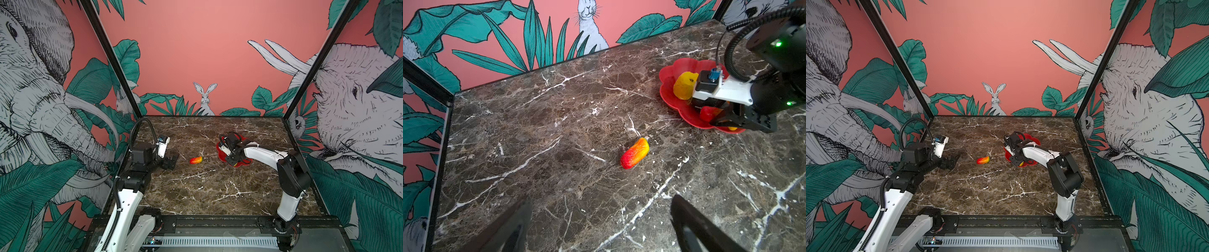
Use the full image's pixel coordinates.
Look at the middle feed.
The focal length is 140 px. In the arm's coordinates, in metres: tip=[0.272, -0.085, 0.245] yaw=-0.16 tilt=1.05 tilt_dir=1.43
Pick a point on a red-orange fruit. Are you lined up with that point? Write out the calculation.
Red-orange fruit: pixel (707, 113)
Spot straight below the gripper: (604, 216)
Offset right in the picture: about 0.253 m
Offset up in the picture: about 0.194 m
Picture right, in the arm's axes = (cos(yaw), sin(yaw)) = (cos(-0.16), sin(-0.16)) = (0.987, -0.159)
Picture up, in the arm's axes = (-sin(yaw), cos(yaw)) = (0.159, 0.987)
Move = offset right * picture right + offset up * picture up = 0.253 * (0.987, -0.159) + 0.194 * (0.159, 0.987) = (0.281, 0.151) m
Goal = tip + move = (0.272, -0.085) + (0.281, 0.151) = (0.553, 0.066) m
Length of the move = sqrt(0.281^2 + 0.151^2) = 0.319 m
Lined up (within 0.02 m)? 0.319 >= 0.02, so no
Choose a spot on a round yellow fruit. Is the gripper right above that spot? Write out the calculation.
Round yellow fruit: pixel (683, 86)
Spot straight below the gripper: (604, 216)
Offset right in the picture: about 0.219 m
Offset up in the picture: about 0.274 m
Picture right, in the arm's axes = (cos(yaw), sin(yaw)) = (cos(-0.16), sin(-0.16)) = (0.987, -0.159)
Picture up, in the arm's axes = (-sin(yaw), cos(yaw)) = (0.159, 0.987)
Move = offset right * picture right + offset up * picture up = 0.219 * (0.987, -0.159) + 0.274 * (0.159, 0.987) = (0.260, 0.236) m
Goal = tip + move = (0.272, -0.085) + (0.260, 0.236) = (0.532, 0.151) m
Length of the move = sqrt(0.260^2 + 0.236^2) = 0.351 m
Lined up (within 0.02 m)? 0.351 >= 0.02, so no
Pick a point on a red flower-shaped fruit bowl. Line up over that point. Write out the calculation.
Red flower-shaped fruit bowl: pixel (668, 87)
Spot straight below the gripper: (604, 216)
Offset right in the picture: about 0.204 m
Offset up in the picture: about 0.314 m
Picture right, in the arm's axes = (cos(yaw), sin(yaw)) = (cos(-0.16), sin(-0.16)) = (0.987, -0.159)
Picture up, in the arm's axes = (-sin(yaw), cos(yaw)) = (0.159, 0.987)
Move = offset right * picture right + offset up * picture up = 0.204 * (0.987, -0.159) + 0.314 * (0.159, 0.987) = (0.251, 0.277) m
Goal = tip + move = (0.272, -0.085) + (0.251, 0.277) = (0.523, 0.192) m
Length of the move = sqrt(0.251^2 + 0.277^2) = 0.374 m
Lined up before moving (within 0.02 m)? 0.374 >= 0.02, so no
